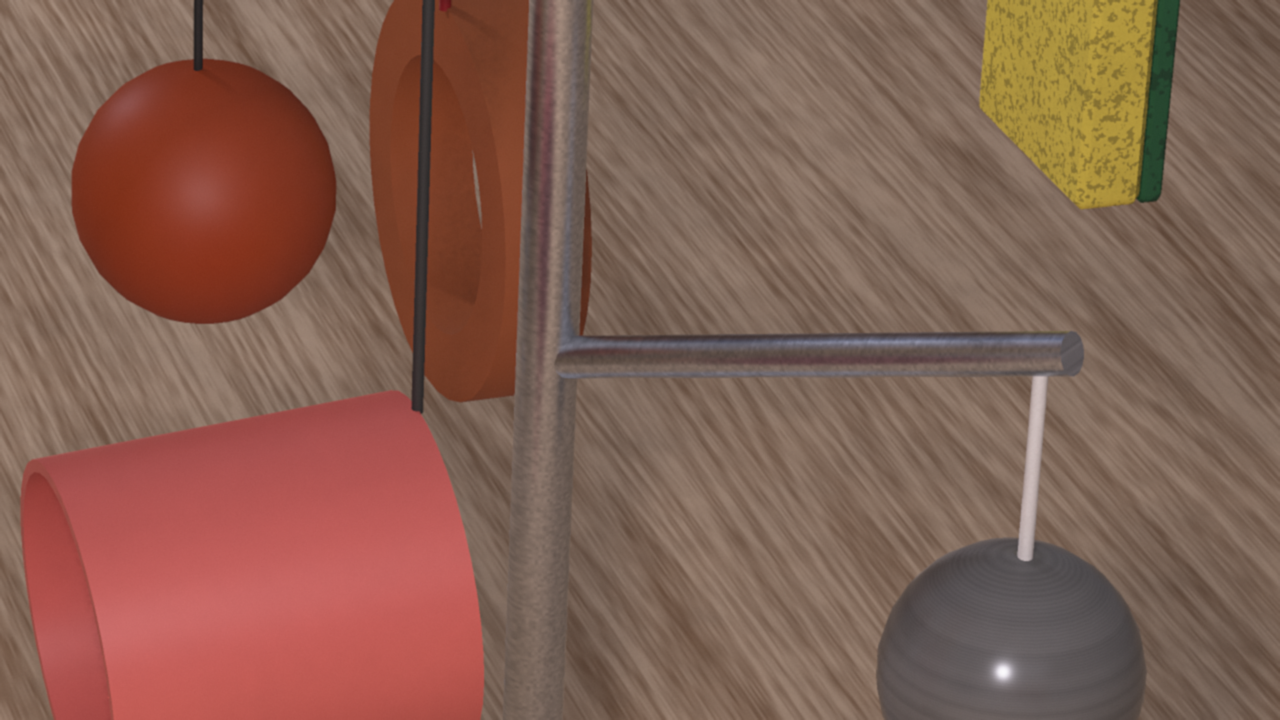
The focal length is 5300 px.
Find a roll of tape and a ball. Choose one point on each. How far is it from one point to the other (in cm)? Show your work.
Roll of tape: at (496, 127), depth ≈ 137.9 cm
Ball: at (203, 191), depth ≈ 130.0 cm
Gap across the image ≈ 7.2 cm
Depth gap = 137.9 − 130.0 = 7.9 cm
Straight-line distance = √(gap across the image² + depth gap²) = √(7.2² + 7.9²) = 10.7 cm
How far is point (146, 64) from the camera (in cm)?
205.2
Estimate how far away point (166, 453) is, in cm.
122.5
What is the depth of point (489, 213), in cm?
138.8
